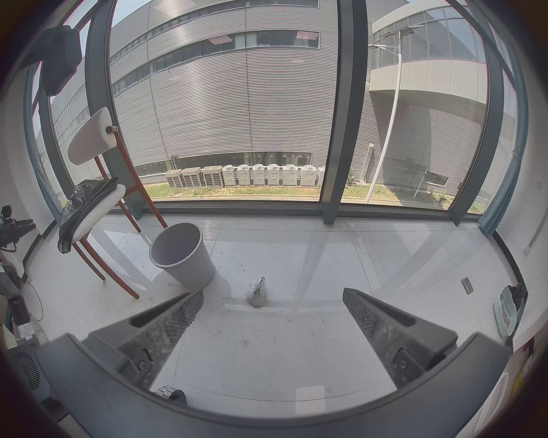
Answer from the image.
Who is nearer to the camera, the point at 269,143 or the point at 225,287? Tell me briefly.
The closer one is the point at 225,287.
What distance separates the point at 211,233 from the camera, in centimeters? Roughly is fine. Tell me briefly.
That's 85cm.
Work out how far the point at 139,266 is from the camera's viewpoint. In centimeters, please. Roughly is fine. Tell me briefly.
It's 65cm away.
What's the length of the vector from the point at 139,266 to the point at 285,189, in centimeters? Roughly is fine. Tell me briefly.
101cm
Work out how far the point at 275,213 is from the camera's viewpoint. In centimeters, please. Roughly is fine. Tell me briefly.
The point at 275,213 sits about 96cm away.
What's the distance from my viewpoint to the point at 291,170, in centimeters? Roughly is fine. Tell me briefly.
It's 86cm away.
